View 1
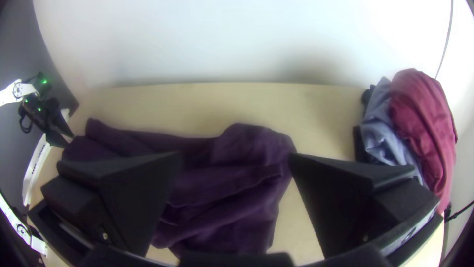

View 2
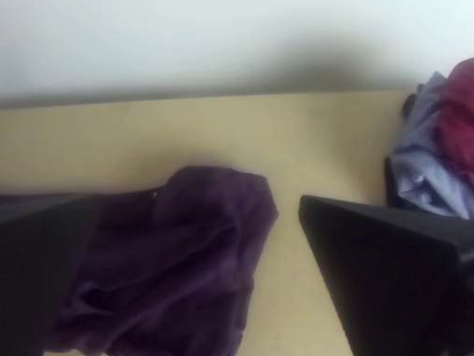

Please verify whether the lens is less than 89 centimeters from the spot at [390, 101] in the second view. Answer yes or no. Yes
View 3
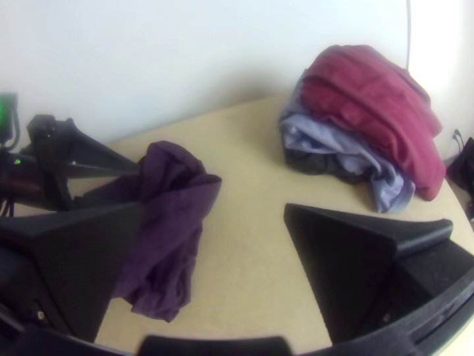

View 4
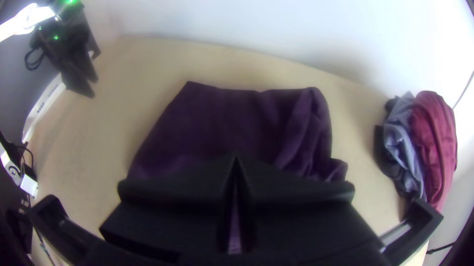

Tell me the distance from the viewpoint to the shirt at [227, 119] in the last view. The camera is 23.6 centimeters from the shirt at [227, 119] in the last view.
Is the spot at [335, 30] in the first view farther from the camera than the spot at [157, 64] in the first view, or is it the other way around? The spot at [157, 64] in the first view, by depth.
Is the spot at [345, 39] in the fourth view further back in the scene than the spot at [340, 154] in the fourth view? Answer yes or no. Yes
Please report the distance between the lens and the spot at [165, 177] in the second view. The spot at [165, 177] in the second view sits about 39.5 centimeters away.
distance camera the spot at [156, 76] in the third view The depth is 52.3 centimeters.
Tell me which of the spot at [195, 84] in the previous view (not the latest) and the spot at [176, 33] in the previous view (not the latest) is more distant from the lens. The spot at [195, 84] in the previous view (not the latest) is the more distant one.
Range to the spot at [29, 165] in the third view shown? Somewhere near 14.4 centimeters.
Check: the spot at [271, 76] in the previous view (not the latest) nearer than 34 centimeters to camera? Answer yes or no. No
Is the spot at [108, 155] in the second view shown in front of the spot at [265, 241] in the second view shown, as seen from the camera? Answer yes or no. No
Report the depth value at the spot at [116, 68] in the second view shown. 58.5 centimeters, roughly.
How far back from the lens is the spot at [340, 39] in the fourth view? Approximately 39.7 centimeters.
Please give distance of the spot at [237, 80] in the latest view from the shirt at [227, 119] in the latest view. 14.7 centimeters or so.
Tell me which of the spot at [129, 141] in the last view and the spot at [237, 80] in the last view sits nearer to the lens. Closer: the spot at [129, 141] in the last view
